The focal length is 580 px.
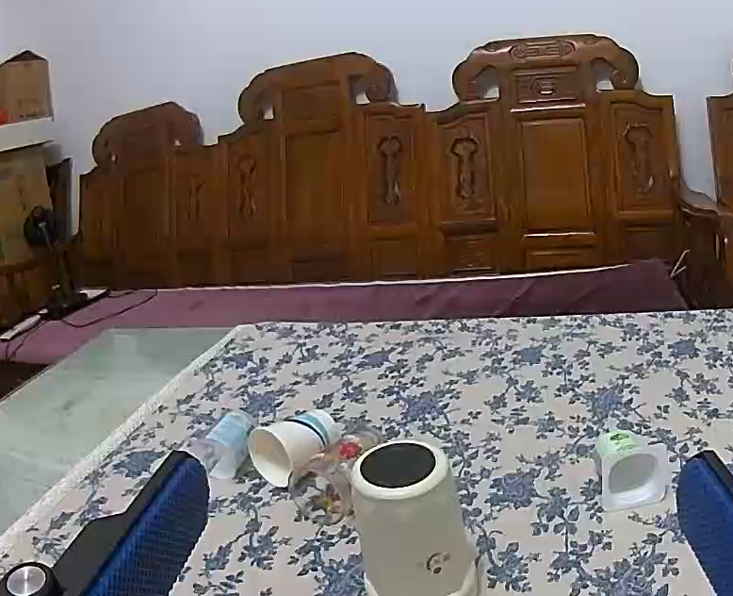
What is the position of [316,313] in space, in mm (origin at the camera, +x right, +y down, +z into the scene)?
(-129, 39, 1478)

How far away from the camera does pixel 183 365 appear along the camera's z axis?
98.9cm

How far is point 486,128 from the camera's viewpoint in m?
1.56

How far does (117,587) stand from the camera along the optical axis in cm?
7.9

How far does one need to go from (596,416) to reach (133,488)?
0.56 metres

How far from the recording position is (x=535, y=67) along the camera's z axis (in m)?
1.48

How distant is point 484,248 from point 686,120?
2.278 feet

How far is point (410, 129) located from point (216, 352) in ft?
3.10

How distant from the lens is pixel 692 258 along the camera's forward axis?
114.8 centimetres

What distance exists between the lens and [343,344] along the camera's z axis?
0.96 meters

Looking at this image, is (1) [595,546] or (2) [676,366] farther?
(2) [676,366]

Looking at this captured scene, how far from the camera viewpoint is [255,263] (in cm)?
185.9

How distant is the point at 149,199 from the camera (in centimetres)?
199.5

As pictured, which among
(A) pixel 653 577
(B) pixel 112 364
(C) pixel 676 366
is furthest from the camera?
(B) pixel 112 364

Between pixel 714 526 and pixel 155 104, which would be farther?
pixel 155 104

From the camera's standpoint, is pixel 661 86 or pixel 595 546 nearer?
pixel 595 546

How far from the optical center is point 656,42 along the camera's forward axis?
4.474 ft

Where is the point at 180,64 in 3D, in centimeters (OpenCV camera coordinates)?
(-68.1, -81.9, 188.0)

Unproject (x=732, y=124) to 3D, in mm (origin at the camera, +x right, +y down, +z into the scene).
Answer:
(991, -484, 1313)

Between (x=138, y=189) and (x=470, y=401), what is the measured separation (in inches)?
67.11

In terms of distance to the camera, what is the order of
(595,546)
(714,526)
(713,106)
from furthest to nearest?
(713,106)
(595,546)
(714,526)

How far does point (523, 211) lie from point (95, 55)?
174.8cm

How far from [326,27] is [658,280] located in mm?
1228
